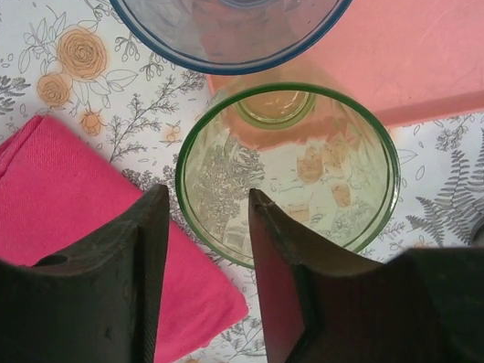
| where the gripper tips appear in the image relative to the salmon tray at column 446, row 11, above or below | below |
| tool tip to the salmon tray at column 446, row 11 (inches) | 7.8 |
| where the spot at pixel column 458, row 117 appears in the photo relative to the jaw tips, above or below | above |
